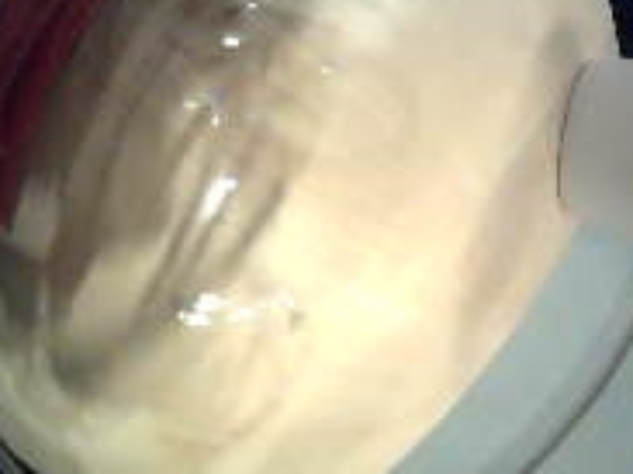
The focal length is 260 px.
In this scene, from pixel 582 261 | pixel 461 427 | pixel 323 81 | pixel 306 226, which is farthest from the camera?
pixel 461 427

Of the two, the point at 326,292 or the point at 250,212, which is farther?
the point at 326,292

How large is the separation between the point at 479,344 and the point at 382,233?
0.182m

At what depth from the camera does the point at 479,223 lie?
0.136 m

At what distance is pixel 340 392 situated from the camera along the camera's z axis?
0.155m

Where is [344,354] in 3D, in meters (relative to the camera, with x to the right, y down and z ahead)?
(0.013, 0.067, 0.141)

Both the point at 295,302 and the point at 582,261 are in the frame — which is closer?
the point at 295,302

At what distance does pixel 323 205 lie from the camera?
0.337ft

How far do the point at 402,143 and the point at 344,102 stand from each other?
0.031 meters

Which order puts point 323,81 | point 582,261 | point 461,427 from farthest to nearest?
point 461,427 > point 582,261 > point 323,81

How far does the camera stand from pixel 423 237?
125mm

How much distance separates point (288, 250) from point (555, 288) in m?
0.736

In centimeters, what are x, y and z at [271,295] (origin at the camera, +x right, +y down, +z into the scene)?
(-2.0, 2.4, 11.2)

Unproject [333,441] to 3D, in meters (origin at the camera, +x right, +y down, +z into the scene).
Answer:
(0.002, 0.164, 0.180)

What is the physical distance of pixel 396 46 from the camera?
0.083 meters

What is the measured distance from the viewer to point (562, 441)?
0.314 metres

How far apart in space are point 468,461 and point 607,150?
0.802m

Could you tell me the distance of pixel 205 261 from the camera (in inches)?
3.84

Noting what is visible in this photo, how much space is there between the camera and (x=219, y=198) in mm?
91

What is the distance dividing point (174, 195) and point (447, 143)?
0.377 ft

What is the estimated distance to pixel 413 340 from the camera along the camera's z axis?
159 millimetres

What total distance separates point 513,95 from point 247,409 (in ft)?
0.775

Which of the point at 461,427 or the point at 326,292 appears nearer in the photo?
the point at 326,292
